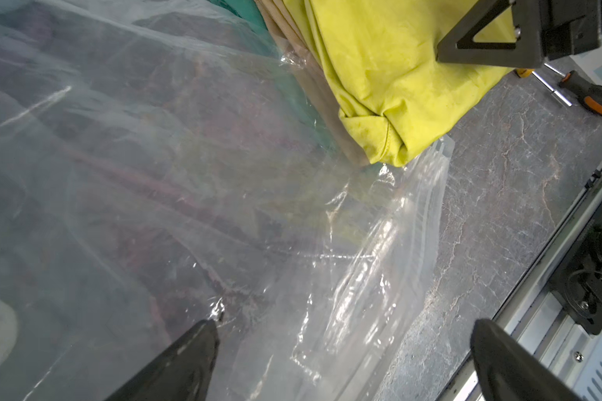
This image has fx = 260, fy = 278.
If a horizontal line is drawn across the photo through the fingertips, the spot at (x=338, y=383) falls below it.
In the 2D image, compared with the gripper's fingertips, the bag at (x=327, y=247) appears higher.
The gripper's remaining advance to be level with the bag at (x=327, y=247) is 14.7 cm.
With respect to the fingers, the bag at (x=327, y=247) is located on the left.
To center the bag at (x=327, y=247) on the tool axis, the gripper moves 1.2 cm to the left and 7.7 cm down.
